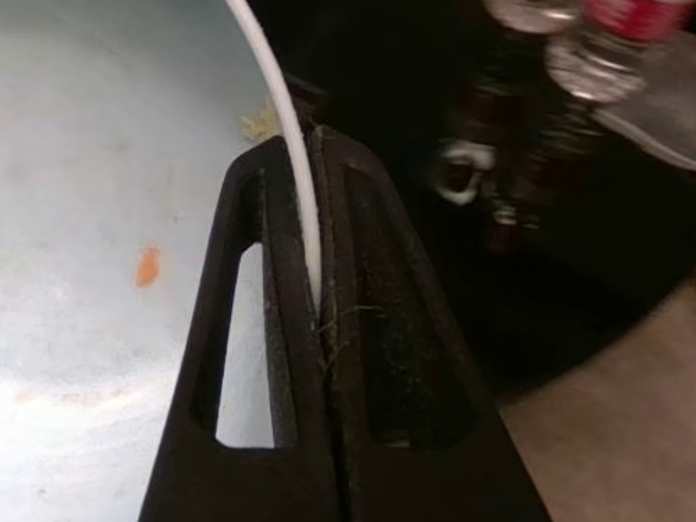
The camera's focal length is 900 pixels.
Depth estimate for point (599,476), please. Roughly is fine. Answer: 100 cm
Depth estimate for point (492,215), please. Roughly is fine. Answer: 57 cm
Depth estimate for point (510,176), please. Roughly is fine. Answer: 59 cm
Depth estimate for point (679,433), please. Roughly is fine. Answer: 105 cm
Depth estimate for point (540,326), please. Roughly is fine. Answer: 53 cm
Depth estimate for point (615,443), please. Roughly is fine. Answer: 102 cm
